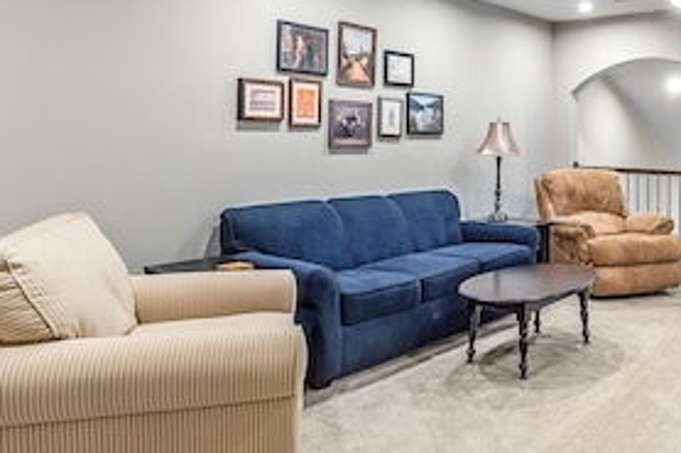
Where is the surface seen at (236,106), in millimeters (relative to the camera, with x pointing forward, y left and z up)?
(4293, 593, 739)

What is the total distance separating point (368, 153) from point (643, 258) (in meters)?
2.31

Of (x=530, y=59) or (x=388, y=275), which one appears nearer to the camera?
(x=388, y=275)

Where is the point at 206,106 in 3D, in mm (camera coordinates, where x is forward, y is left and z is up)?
(4154, 737, 712)

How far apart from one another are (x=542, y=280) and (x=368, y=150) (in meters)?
1.74

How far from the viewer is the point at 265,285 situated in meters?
3.10

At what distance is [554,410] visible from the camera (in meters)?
3.23

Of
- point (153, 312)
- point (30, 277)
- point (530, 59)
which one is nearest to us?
point (30, 277)

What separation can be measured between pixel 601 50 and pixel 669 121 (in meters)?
2.76

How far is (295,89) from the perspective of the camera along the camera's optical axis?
457cm

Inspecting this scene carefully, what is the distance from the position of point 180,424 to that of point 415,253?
2.90 meters

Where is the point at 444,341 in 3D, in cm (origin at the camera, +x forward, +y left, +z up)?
(444, -68, -71)

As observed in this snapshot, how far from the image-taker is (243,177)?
14.4 feet

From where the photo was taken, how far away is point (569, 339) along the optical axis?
14.1 feet

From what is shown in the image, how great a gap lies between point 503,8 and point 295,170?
2.85m

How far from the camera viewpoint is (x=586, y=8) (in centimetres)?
601

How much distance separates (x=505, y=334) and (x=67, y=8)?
10.3ft

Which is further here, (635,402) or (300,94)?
(300,94)

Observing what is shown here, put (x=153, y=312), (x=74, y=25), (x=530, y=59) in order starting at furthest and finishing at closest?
(x=530, y=59) → (x=74, y=25) → (x=153, y=312)

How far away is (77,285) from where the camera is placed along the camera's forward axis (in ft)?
7.97

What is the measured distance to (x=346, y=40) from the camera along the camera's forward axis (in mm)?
4811

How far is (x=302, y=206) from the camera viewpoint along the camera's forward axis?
4448mm
